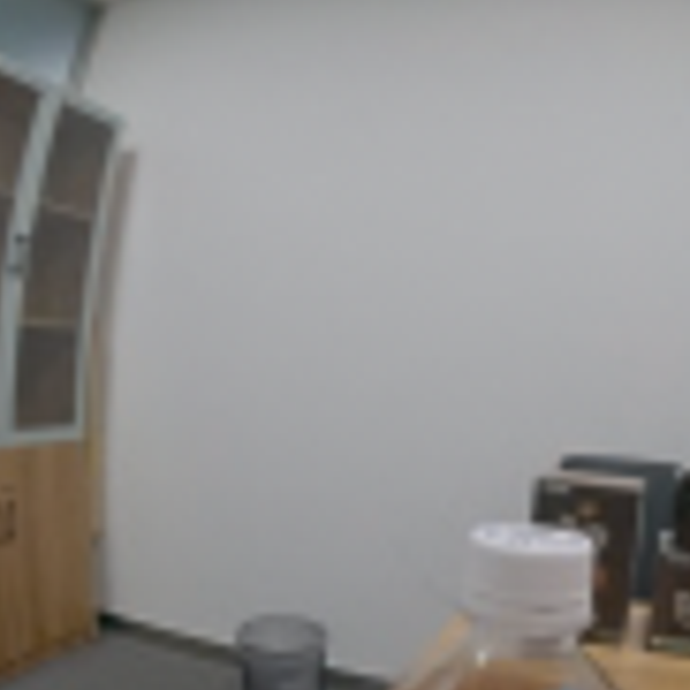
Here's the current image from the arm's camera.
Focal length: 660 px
1. Order the pale cap located at (526, 595) and the surface at (140, 526) by distance to the camera: which is closest?
the pale cap located at (526, 595)
2. How far is the pale cap located at (526, 595) away from the surface at (428, 254)?
approx. 1.75 m
3. Measure the surface at (140, 526) to the surface at (466, 382), straight line.
approx. 1.21 m
4. Along the viewing direction, how far away is the surface at (390, 155)?
approx. 1.89 m
5. Need depth of the surface at (375, 178) from the camera.
approx. 1.90 m
6. Depth-wise, the surface at (580, 481) or the surface at (466, 382): which comes first?
the surface at (580, 481)
7. The surface at (428, 254) is how far from the camera?
approx. 1.83 m
